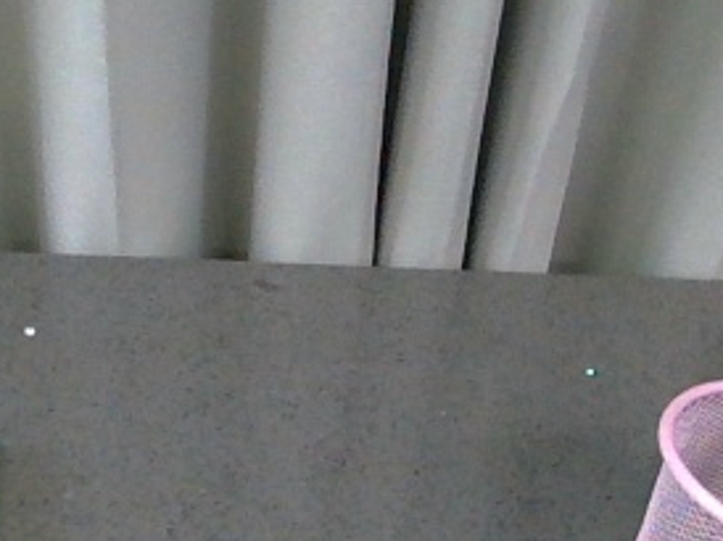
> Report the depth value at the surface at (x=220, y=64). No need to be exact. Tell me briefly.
Roughly 62 centimeters from the viewpoint.
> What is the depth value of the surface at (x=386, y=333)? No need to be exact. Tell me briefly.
62 centimeters from the camera.
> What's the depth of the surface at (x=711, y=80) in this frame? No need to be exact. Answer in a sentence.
It's 65 centimeters away.
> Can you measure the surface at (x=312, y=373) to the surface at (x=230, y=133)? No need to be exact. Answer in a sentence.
I get 17 centimeters.
